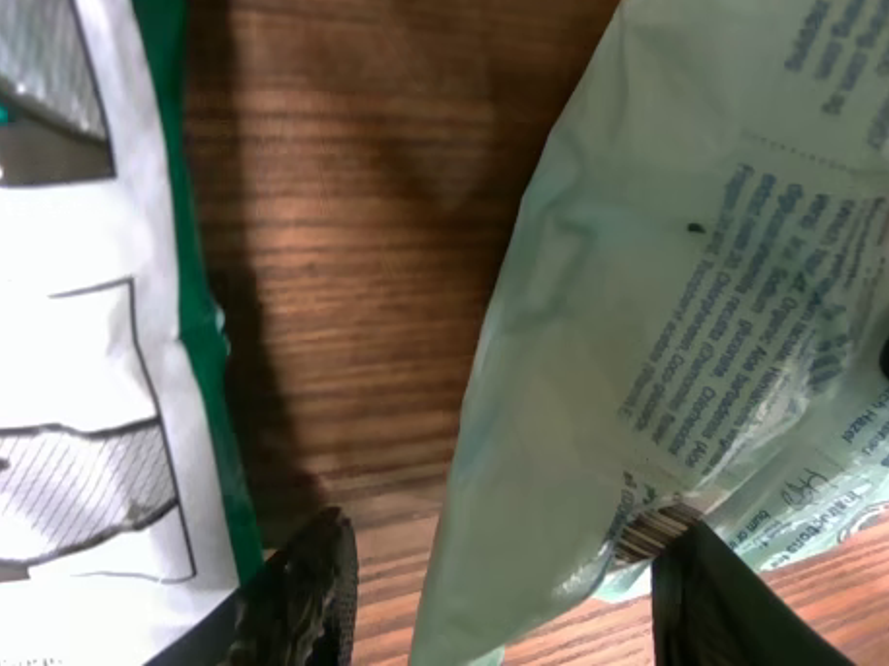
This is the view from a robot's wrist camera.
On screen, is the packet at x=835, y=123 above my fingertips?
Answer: yes
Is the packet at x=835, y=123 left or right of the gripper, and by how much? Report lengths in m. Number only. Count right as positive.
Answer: 0.034
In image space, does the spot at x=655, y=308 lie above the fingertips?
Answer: yes
